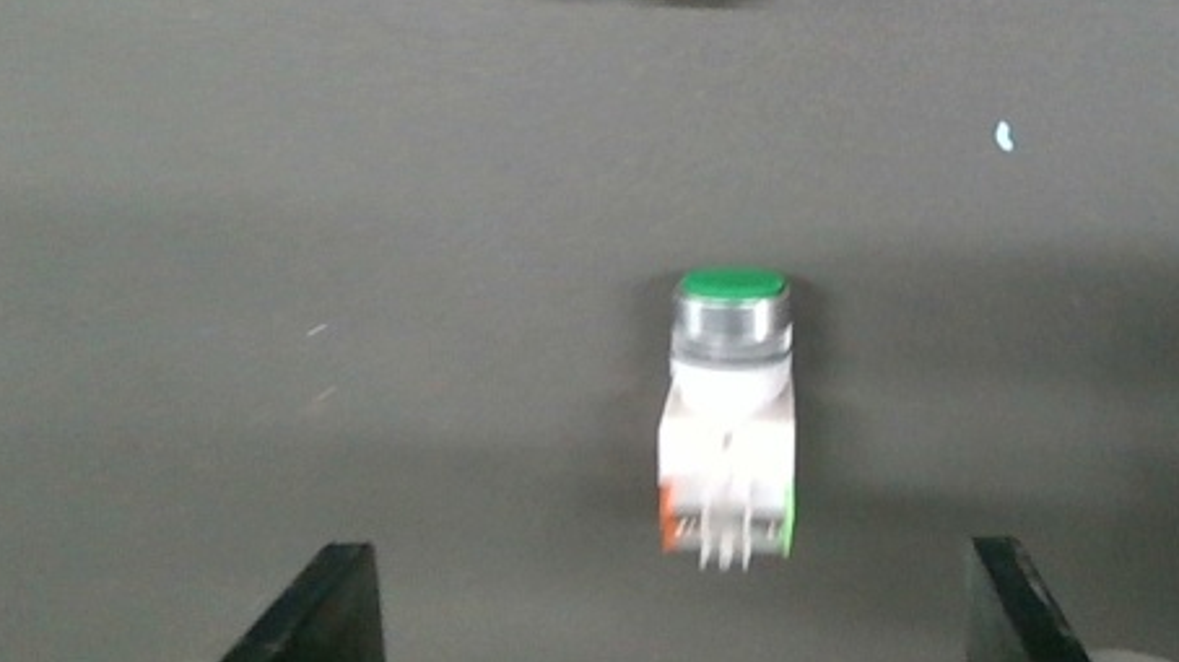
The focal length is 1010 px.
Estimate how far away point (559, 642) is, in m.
0.272
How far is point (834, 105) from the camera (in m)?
0.241
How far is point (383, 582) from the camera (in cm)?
27.0
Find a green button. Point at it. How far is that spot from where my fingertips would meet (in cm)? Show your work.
Where the fingertips would meet: pixel (677, 607), depth ≈ 16.4 cm
Green button: pixel (712, 281), depth ≈ 23.2 cm
Ahead = object depth - fingertip depth = 23.2 - 16.4 = 6.8 cm
Right of the fingertips ≈ 0.4 cm
Down from the fingertips ≈ -5.0 cm
Straight-line distance = √(ahead² + right² + down²) = √(6.8² + 0.4² + (-5.0)²) = 8.4 cm
